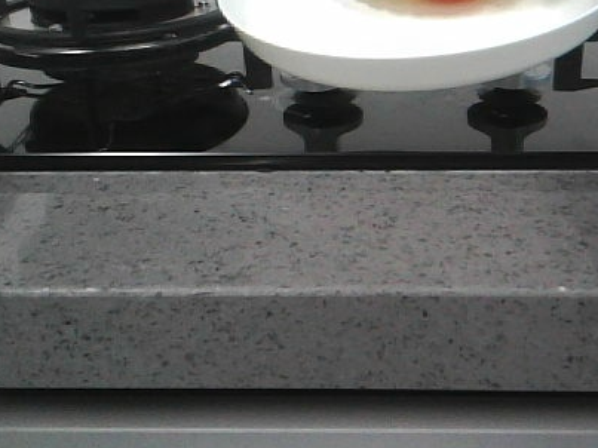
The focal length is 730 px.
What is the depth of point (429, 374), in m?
0.244
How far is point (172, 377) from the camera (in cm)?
24.7
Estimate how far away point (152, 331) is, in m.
0.239
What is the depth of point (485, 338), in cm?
23.8
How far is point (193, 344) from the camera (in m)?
0.241
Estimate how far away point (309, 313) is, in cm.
23.6
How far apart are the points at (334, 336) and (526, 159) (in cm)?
11.8
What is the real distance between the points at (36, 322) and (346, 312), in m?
0.102
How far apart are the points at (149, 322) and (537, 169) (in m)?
0.164
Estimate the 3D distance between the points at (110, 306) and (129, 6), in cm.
30.0
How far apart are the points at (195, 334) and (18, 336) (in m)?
0.058
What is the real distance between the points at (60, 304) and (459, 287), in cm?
12.9
